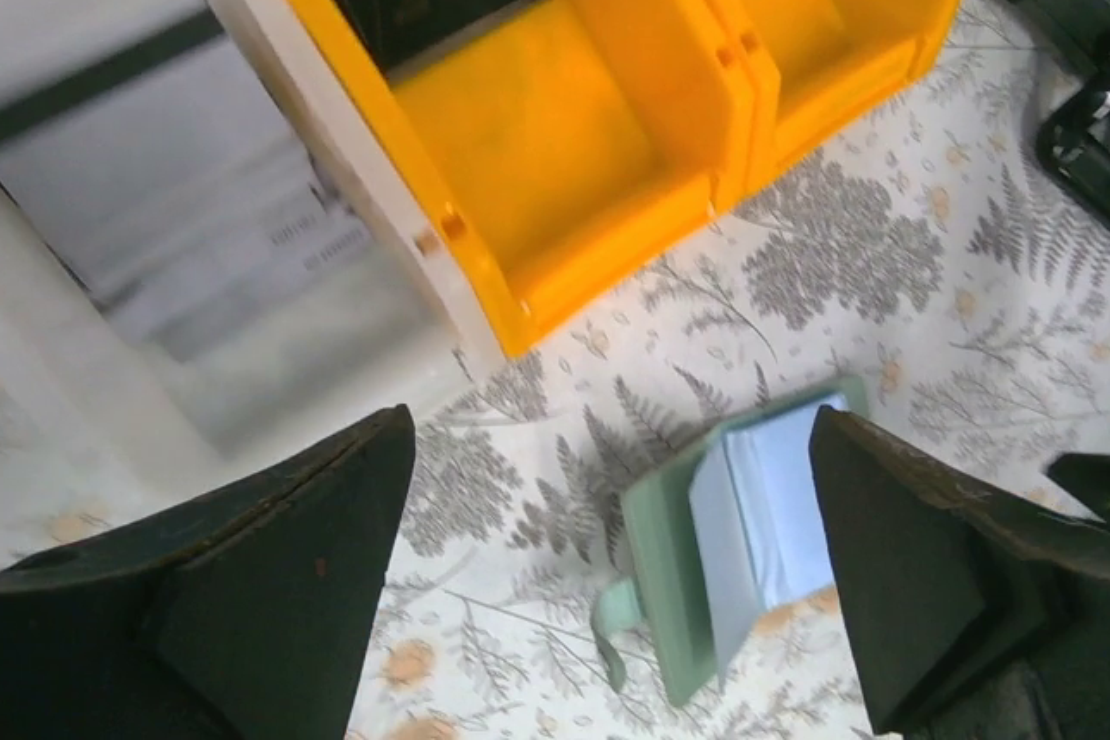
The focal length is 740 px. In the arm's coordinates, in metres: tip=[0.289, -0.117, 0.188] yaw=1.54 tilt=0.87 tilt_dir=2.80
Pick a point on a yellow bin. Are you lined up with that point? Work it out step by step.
Yellow bin: at (566, 137)
Going straight down, the gripper lands at: (495, 363)
Offset right in the picture ≈ 0.037 m
Offset up in the picture ≈ 0.093 m
Picture right, in the arm's axes = (cos(yaw), sin(yaw)) = (cos(1.54), sin(1.54)) = (0.031, 1.000)
Picture up, in the arm's axes = (-sin(yaw), cos(yaw)) = (-1.000, 0.031)
Move = offset right × picture right + offset up × picture up = 0.037 × (0.031, 1.000) + 0.093 × (-1.000, 0.031) = (-0.092, 0.040) m
Goal = tip + move = (0.289, -0.117) + (-0.092, 0.040) = (0.197, -0.077) m
Distance to move = √((-0.092)² + 0.040²) = 0.100 m
Lined up (within 0.02 m)? 0.100 ≥ 0.02, so no
